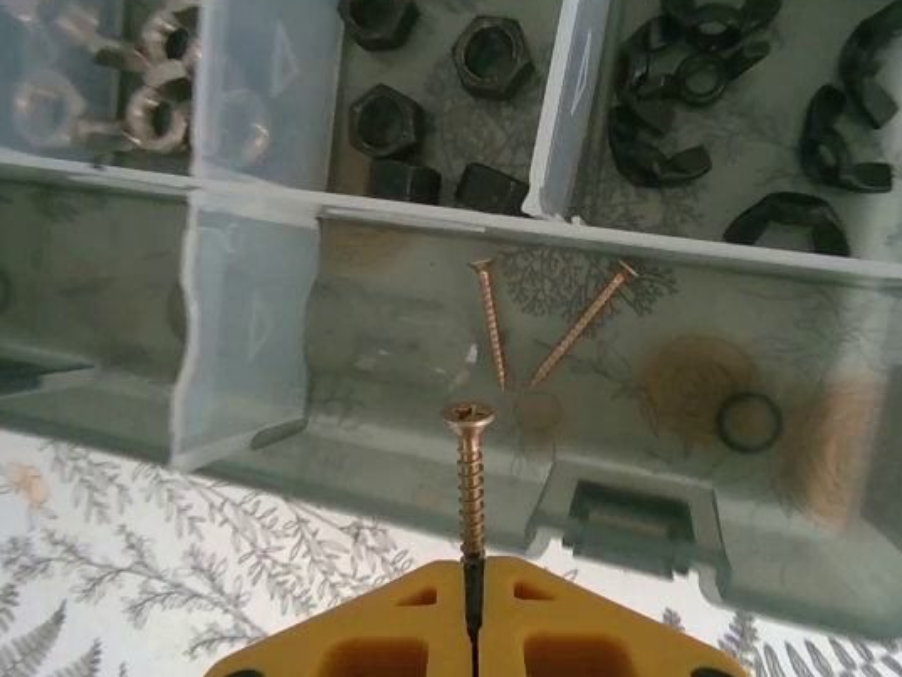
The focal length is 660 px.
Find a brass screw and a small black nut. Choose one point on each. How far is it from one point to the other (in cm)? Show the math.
Brass screw: pixel (625, 271), depth: about 16.5 cm
Small black nut: pixel (491, 52), depth: about 16.5 cm
Gap across the image: about 6.4 cm
Depth gap = 16.5 - 16.5 = 0.0 cm
Straight-line distance = sqrt(gap across the image^2 + depth gap^2) = sqrt(6.4^2 + 0.0^2) = 6.4 cm
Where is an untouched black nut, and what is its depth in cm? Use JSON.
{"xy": [378, 9], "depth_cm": 17.0}
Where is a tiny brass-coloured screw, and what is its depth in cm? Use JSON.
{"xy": [482, 266], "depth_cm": 17.7}
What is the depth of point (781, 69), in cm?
15.4
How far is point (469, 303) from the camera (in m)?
0.180
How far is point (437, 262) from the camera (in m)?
0.181
